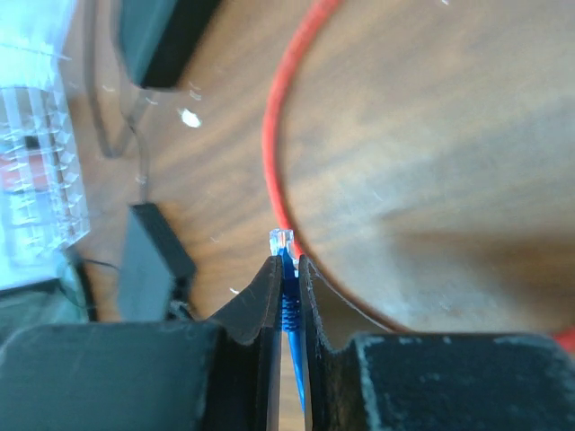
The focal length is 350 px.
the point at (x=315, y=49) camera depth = 18 centimeters
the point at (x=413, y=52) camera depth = 15 centimeters
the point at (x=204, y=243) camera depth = 29 centimeters
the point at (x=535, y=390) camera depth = 3 centimeters
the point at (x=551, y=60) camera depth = 12 centimeters
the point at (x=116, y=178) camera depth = 41 centimeters
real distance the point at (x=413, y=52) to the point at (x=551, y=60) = 5 centimeters
